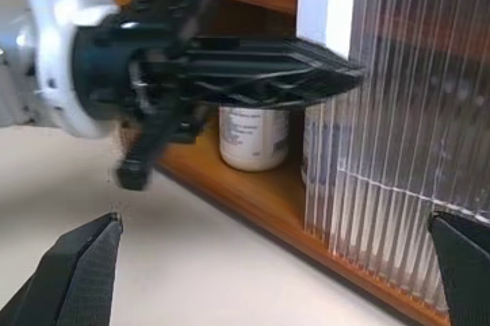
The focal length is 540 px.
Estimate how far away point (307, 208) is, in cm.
33.5
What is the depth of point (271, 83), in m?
0.210
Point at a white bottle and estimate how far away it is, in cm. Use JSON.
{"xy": [253, 134], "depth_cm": 39.8}
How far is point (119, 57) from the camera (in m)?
0.210
